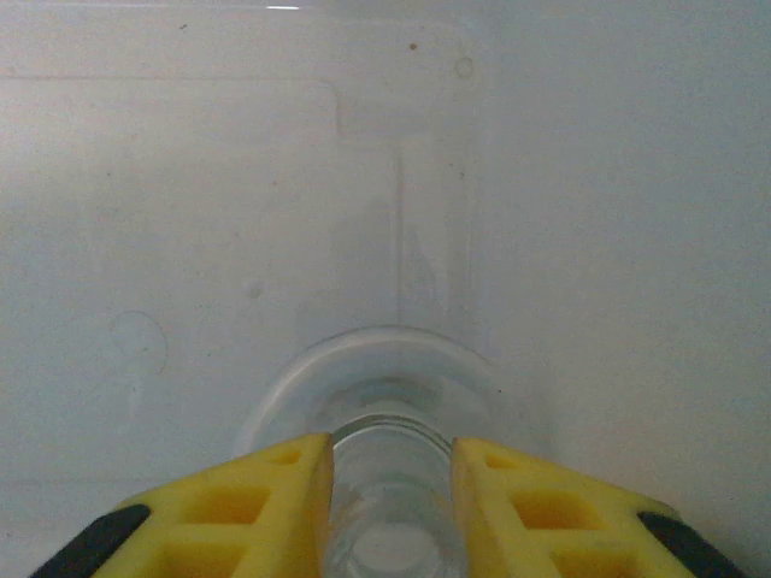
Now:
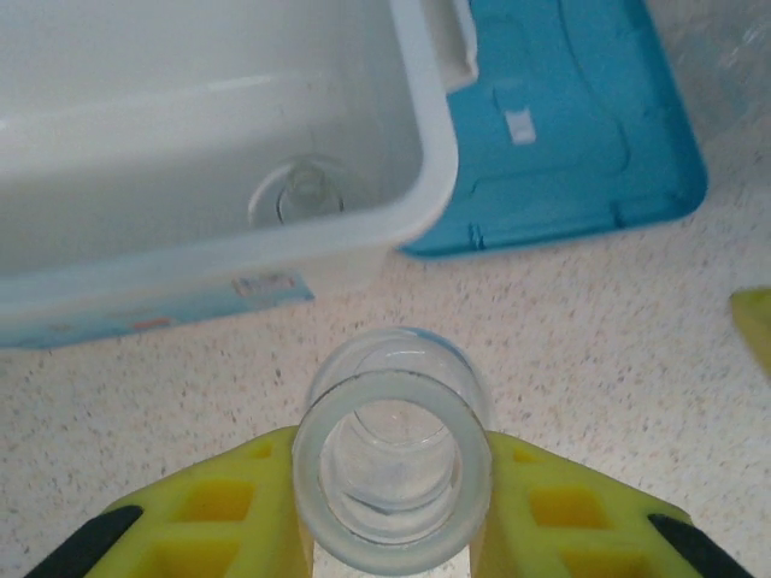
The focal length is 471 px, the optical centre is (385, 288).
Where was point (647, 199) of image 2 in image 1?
out of view
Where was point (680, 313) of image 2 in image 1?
out of view
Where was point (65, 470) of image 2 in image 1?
out of view
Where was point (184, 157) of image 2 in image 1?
[137, 167]
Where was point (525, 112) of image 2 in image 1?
out of view
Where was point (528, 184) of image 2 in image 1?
out of view
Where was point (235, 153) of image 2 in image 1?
[252, 174]
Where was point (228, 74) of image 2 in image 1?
out of view
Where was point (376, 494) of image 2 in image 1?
moved
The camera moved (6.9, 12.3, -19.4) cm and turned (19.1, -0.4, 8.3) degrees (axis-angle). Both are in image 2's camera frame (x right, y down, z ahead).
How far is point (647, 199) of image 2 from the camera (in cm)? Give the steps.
Same point in image 1: out of view, so can't triangulate
Estimated depth ≈ 34.7 cm
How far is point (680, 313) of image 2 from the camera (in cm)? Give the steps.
Same point in image 1: out of view, so can't triangulate
Estimated depth ≈ 33.0 cm
